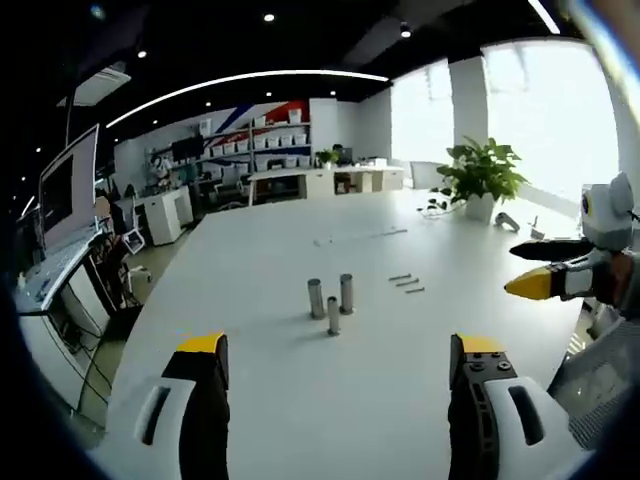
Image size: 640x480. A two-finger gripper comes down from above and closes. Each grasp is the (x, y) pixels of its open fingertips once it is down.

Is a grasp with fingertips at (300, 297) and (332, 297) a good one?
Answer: Yes

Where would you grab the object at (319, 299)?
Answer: [[302, 300], [329, 297]]

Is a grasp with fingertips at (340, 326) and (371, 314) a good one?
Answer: No

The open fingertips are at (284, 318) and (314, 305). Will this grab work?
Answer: No

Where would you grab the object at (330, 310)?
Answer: [[320, 317], [345, 316]]

